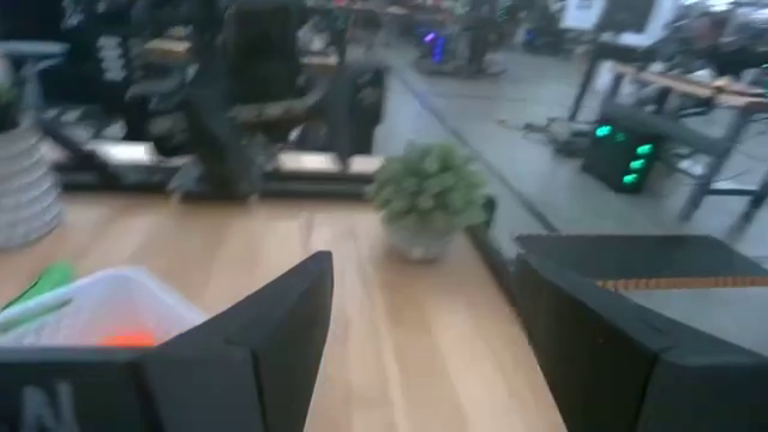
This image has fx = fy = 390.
Input: Where is the potted plant at (427, 184) left-right relative to the gripper fingers, and how far?
(A) right 40 millimetres
(B) left 40 millimetres
Output: A
Input: How much does the wrist need to advance for the fingertips to be even with the potted plant at (427, 184)?
(A) 80 millimetres
(B) 162 millimetres
(C) 670 millimetres
(D) 330 millimetres
Output: D
